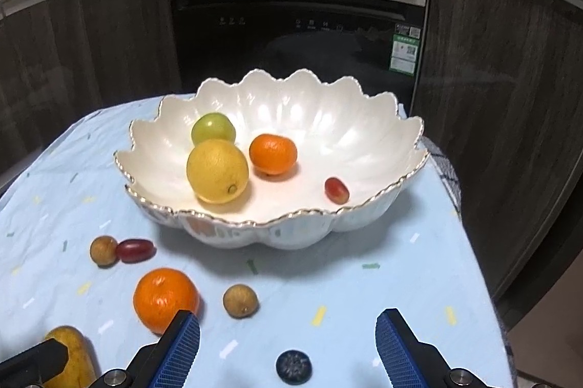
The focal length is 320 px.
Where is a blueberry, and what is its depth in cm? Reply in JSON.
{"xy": [293, 367], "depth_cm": 17.3}
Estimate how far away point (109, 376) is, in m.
0.072
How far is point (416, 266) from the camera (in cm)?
23.2
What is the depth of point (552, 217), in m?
0.435
